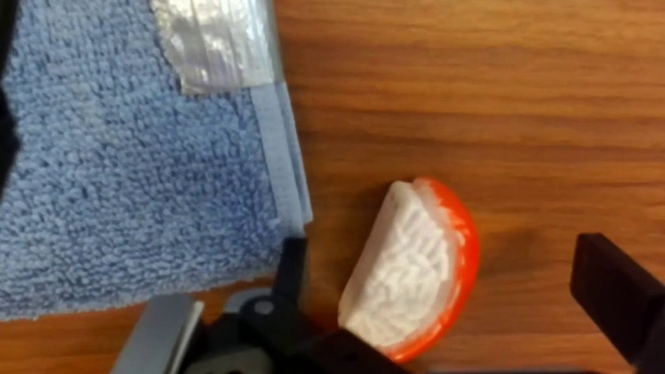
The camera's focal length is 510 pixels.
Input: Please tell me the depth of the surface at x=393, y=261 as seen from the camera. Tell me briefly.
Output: Close to 0.157 m.
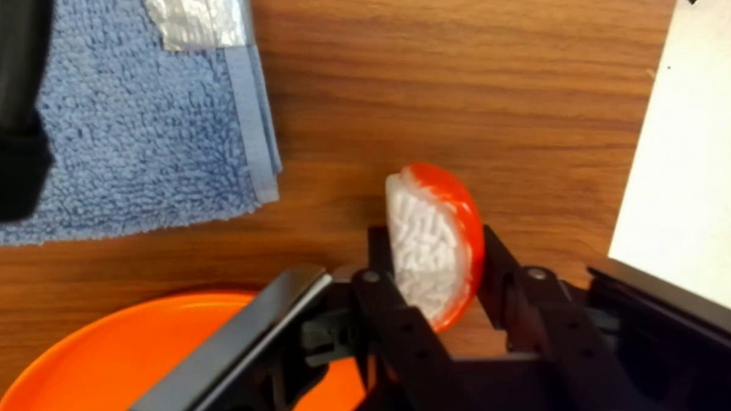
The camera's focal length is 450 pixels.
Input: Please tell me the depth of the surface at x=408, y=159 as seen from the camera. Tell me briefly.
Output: Close to 0.181 m.
